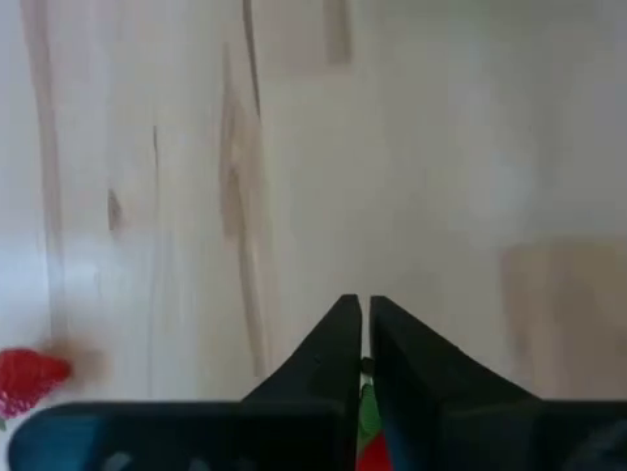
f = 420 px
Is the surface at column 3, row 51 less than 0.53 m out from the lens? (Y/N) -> Y
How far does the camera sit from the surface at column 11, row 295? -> 0.231 m
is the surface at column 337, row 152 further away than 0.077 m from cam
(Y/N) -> Y
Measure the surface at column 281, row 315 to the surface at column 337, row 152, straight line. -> 0.070 m
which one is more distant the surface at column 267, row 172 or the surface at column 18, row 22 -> the surface at column 18, row 22
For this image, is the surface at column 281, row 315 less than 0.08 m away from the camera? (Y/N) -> N
